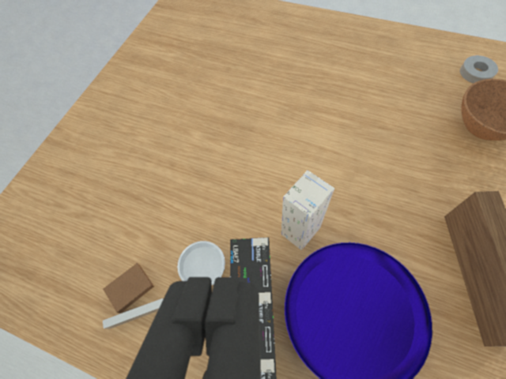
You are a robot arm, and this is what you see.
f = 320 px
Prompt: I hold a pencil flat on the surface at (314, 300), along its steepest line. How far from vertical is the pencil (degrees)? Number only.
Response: 90

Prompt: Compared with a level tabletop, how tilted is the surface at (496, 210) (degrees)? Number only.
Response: 0

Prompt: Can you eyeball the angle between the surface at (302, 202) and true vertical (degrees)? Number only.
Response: 90

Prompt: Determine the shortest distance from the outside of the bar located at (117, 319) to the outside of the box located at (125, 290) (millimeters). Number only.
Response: 5

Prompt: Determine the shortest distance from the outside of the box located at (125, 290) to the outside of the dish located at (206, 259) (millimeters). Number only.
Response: 49

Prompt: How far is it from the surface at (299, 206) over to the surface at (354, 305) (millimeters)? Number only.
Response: 213

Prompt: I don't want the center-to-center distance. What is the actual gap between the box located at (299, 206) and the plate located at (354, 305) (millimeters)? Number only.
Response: 18

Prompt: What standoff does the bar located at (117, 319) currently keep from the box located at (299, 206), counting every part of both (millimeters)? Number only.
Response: 232

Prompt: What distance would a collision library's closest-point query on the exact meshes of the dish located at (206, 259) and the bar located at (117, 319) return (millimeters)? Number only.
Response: 41

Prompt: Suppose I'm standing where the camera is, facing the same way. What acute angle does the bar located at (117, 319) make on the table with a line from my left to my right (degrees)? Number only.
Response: 20

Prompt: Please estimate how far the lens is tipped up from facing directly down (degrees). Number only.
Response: 27

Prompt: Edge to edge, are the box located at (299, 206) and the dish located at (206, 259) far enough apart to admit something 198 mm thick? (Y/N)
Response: N.

